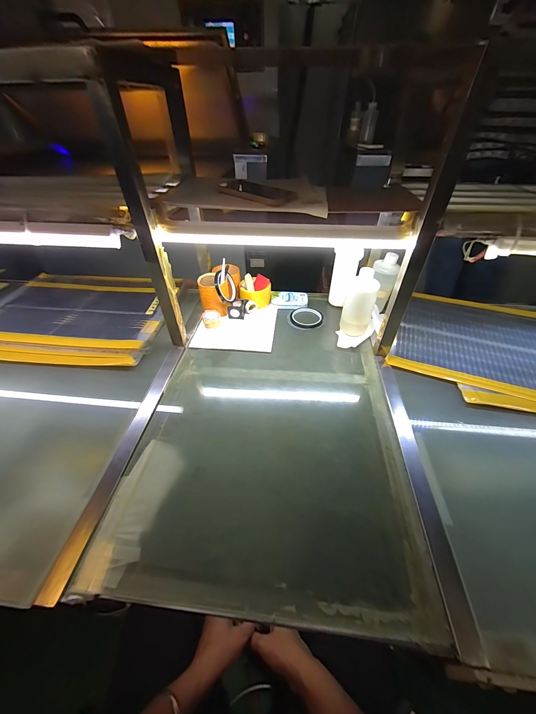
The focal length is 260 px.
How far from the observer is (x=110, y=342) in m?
0.689

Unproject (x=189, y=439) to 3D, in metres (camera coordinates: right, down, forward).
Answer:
(-0.148, 0.156, 0.496)

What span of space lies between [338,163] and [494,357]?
2.209m

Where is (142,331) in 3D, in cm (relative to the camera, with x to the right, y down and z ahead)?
(-34.0, -7.0, 71.5)

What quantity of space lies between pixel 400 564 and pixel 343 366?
0.373 m

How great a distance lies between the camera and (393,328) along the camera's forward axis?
0.594m

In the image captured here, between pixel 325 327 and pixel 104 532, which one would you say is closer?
pixel 104 532

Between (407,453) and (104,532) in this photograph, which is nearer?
(104,532)

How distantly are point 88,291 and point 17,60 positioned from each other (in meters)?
0.623

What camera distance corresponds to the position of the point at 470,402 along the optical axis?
0.543 m

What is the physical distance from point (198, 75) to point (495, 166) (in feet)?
4.679

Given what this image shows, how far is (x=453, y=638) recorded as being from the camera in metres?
0.302

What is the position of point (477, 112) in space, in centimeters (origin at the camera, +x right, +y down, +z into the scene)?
(27.9, -32.4, 35.1)

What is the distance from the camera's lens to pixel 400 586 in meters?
0.340

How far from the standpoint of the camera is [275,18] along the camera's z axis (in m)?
1.552

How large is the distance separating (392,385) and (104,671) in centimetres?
69.3

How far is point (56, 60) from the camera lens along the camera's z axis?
1.135ft

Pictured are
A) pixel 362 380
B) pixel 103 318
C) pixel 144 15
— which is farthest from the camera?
pixel 144 15

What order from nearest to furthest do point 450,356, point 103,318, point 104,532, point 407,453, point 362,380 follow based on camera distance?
point 104,532 → point 407,453 → point 362,380 → point 450,356 → point 103,318

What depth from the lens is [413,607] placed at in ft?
1.064

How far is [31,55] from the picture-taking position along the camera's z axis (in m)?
0.338

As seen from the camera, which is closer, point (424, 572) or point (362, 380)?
point (424, 572)

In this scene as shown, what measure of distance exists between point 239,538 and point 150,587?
126 mm
